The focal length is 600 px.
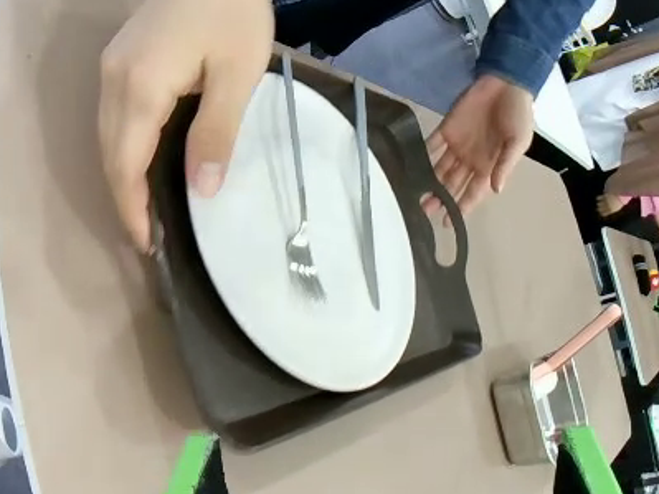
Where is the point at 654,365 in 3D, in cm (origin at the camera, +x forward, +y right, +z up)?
(209.2, 128.0, -46.2)

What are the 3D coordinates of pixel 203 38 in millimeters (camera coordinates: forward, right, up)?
(321, -72, 117)

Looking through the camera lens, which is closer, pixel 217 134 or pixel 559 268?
pixel 217 134

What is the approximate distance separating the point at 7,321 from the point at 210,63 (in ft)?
0.586

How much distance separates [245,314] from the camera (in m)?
0.381

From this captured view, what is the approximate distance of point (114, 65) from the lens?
1.012ft

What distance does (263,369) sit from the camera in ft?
1.324

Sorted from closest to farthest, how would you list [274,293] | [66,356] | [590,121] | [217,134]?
[66,356] → [217,134] → [274,293] → [590,121]

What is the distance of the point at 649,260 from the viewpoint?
251.1 cm

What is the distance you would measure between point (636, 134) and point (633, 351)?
0.774m

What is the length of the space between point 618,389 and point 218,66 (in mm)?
1105

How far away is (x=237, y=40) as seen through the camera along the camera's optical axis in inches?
12.93

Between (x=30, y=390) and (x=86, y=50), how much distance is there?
225 millimetres

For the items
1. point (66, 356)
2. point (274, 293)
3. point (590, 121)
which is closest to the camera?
point (66, 356)

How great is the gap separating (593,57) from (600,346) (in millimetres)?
1517

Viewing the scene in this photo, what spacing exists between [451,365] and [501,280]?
0.238 meters

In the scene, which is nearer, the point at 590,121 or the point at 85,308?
the point at 85,308

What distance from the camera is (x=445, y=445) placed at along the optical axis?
1.817ft

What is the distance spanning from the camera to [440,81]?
9.540 feet

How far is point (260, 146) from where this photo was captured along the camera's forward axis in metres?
0.449

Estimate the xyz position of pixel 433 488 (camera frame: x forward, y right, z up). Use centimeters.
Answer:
(51.7, 9.4, -22.3)

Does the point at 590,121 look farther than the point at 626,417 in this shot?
Yes

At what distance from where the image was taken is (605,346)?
1.120 metres
